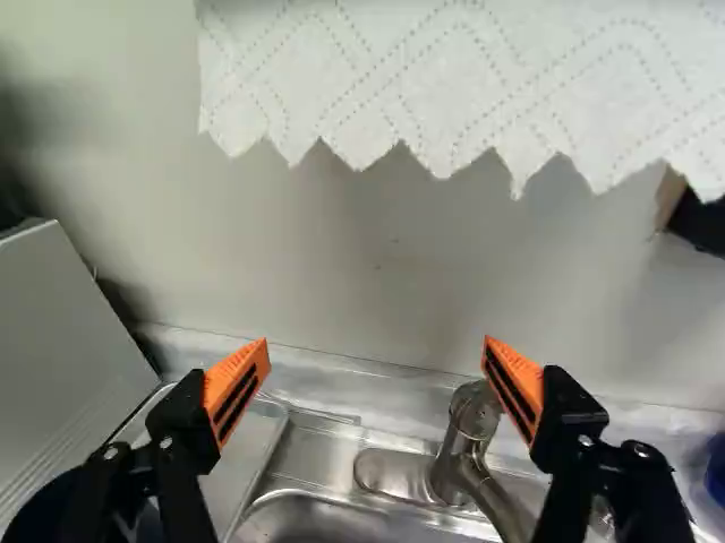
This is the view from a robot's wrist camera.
[request] Compute the depth of the spot at <638, 103> in camera coordinates. Round it. Write numbers in words.
[reply] Six centimetres
[request] Which one's further back, the spot at <549, 272> or the spot at <418, 463>?
[reply] The spot at <418, 463>
[request] depth from camera for the spot at <287, 355>
Round it. Write numbers in words.
[reply] Forty-three centimetres
[request] Need depth of the spot at <146, 456> from the camera. Round it. Write numbers in words.
[reply] Ten centimetres
